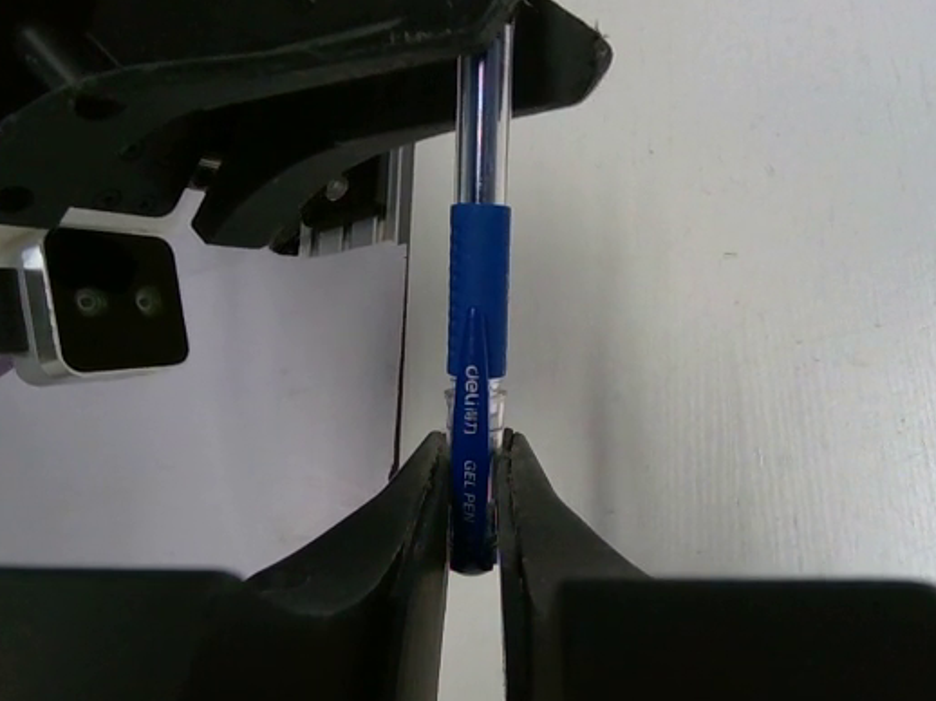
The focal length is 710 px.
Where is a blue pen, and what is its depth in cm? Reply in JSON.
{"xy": [481, 217], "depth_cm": 11.6}
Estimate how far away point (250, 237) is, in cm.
20.2
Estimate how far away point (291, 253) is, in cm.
51.5
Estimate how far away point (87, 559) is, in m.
0.55
